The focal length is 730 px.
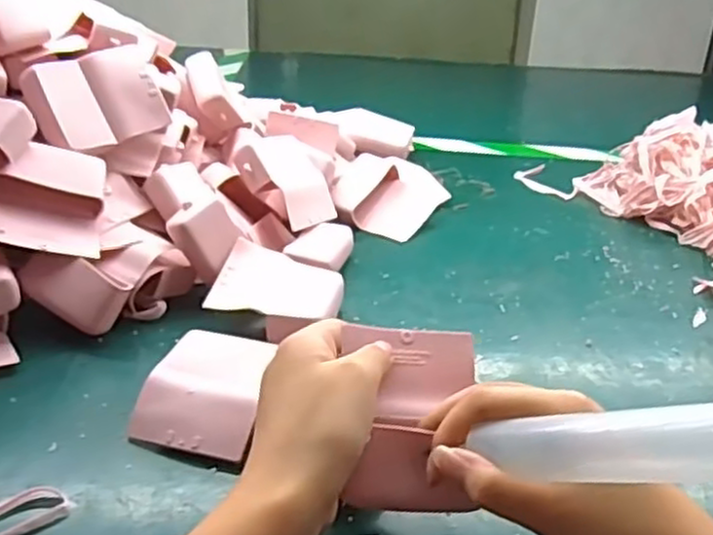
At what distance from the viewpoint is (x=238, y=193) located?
0.62m

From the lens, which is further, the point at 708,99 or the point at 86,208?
the point at 708,99

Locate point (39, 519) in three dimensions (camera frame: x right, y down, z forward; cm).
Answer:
(-15.2, 12.1, 36.6)

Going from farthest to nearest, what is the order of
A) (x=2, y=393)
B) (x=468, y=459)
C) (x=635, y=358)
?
(x=635, y=358), (x=2, y=393), (x=468, y=459)

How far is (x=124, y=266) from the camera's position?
0.51 m

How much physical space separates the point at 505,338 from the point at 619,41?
157.5 cm

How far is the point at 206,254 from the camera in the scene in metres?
0.52

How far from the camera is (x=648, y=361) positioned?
500 millimetres

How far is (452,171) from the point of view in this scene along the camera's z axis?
0.81m

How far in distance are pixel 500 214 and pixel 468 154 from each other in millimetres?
172

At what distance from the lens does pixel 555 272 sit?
2.002 feet

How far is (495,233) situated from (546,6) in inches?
53.62

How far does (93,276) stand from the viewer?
492 millimetres

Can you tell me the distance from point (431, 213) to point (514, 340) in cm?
19.5

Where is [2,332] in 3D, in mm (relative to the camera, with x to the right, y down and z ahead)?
(-231, 42, 496)

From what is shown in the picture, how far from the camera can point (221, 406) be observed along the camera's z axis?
1.369 ft

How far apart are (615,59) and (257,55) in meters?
0.93

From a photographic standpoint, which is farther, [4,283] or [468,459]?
[4,283]

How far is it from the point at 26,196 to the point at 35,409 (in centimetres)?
14.8

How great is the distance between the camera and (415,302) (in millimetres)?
564

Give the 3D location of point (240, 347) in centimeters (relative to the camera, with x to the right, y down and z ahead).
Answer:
(-6.9, 4.8, 44.8)

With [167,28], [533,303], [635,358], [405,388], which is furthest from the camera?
[167,28]

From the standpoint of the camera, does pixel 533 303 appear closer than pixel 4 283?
No
